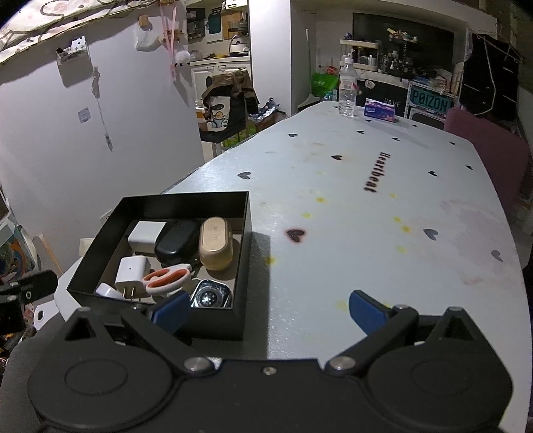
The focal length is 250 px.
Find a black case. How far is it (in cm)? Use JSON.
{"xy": [177, 241], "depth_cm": 30.4}
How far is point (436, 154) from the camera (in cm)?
59.6
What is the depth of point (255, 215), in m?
0.39
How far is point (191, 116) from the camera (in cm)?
127.6
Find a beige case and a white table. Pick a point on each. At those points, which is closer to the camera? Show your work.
Beige case: at (216, 243), depth ≈ 28.7 cm
White table: at (350, 233), depth ≈ 35.7 cm
Comparison: 28.7 < 35.7
Closer: beige case
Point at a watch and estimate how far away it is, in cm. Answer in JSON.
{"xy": [210, 295], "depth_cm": 24.1}
